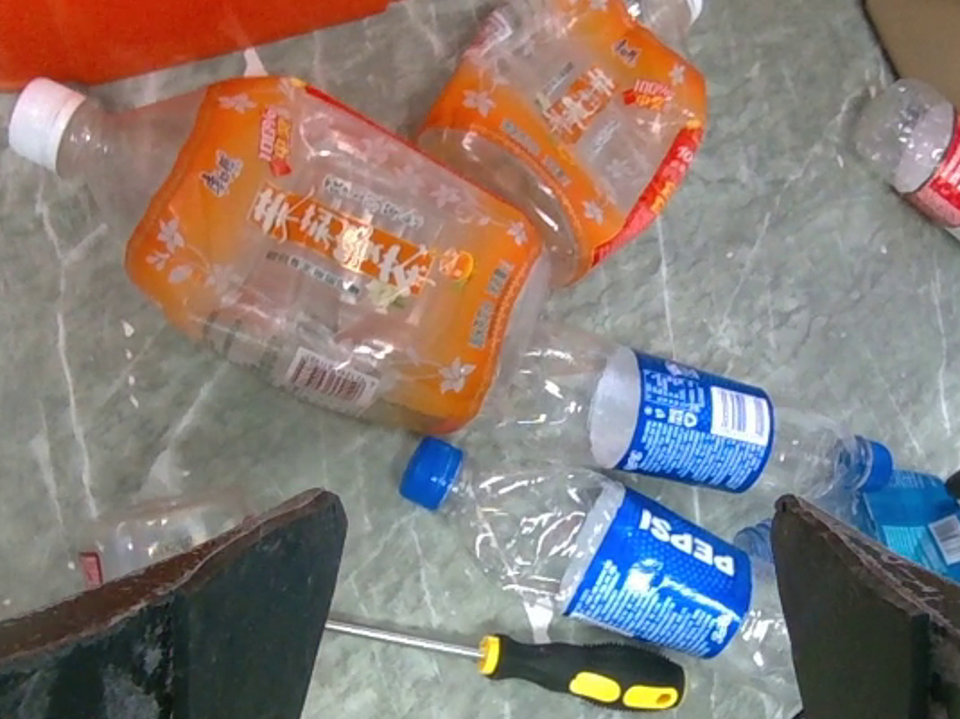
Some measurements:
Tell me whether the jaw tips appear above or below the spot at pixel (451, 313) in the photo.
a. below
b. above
a.
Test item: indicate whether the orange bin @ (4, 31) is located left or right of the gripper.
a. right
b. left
b.
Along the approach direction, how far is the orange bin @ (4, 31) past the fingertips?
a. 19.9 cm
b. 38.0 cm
a.
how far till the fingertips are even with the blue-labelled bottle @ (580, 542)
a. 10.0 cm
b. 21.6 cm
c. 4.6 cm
a.
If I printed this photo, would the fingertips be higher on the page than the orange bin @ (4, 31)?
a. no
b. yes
a.
